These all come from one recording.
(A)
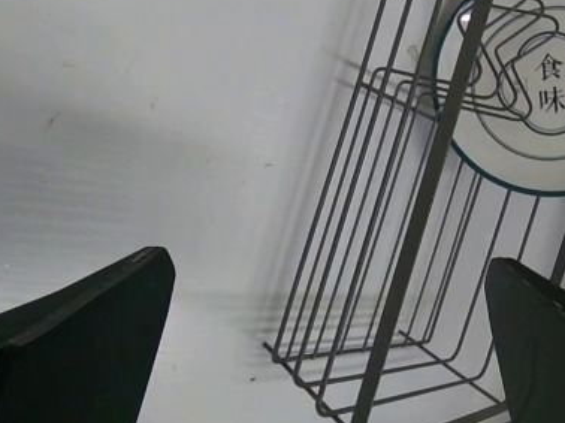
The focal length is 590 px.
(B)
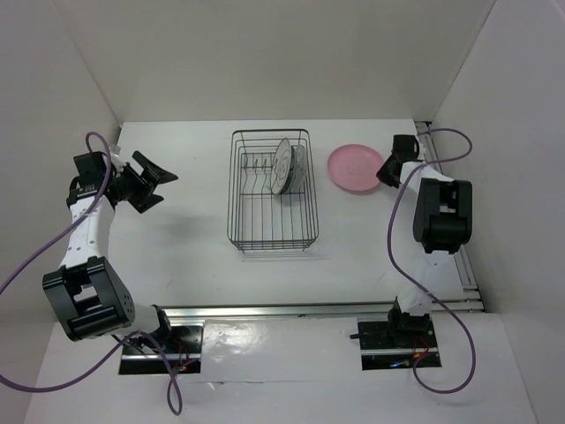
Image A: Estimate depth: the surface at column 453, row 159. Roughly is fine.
52 cm.
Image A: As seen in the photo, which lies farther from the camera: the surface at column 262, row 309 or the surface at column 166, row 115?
That's the surface at column 262, row 309.
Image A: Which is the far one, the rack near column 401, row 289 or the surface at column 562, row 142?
The more distant is the surface at column 562, row 142.
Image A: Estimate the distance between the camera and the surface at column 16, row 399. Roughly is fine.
Depth: 9 cm.
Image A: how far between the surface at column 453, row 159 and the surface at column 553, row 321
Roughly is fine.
The distance is about 44 cm.
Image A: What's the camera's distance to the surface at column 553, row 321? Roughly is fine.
It's about 10 cm away.
